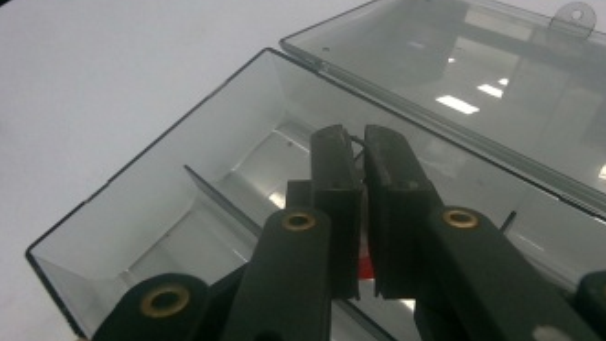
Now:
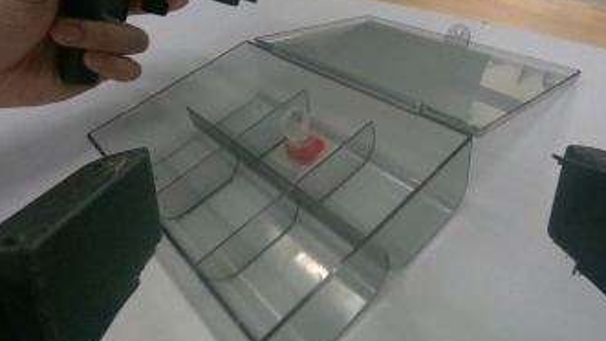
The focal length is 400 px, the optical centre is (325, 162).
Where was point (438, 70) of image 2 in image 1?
[559, 82]
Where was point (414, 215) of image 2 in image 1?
out of view
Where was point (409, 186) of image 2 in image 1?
hidden
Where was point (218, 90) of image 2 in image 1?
[229, 127]
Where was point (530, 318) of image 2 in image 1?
out of view
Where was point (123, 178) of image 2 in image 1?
on the gripper
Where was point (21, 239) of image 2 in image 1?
on the gripper
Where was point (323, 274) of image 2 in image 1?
out of view
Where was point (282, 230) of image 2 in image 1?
out of view
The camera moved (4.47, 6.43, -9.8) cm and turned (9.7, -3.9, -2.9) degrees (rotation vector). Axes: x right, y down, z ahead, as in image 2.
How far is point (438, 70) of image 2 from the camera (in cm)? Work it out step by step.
Match in image 1: (559, 82)
Lens distortion: small
Corrected for the turn = (559, 82) rotated by (-9.7, 3.9, 2.9) degrees = (595, 162)
Disparity in x = 595 - 438 = 157 px
Pixels from centre = 595 - 325 = 270 px
Depth = (focal length * move right - pixels from centre * move ahead) / disparity = (400 * 4.47 - 270 * (-9.8)) / 157 = (1788 - (-2646)) / 157 = 4434 / 157 = 28.2 cm
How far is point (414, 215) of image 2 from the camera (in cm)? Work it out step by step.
Match in image 1: out of view, so can't triangulate
Depth by eye ≈ 16.6 cm
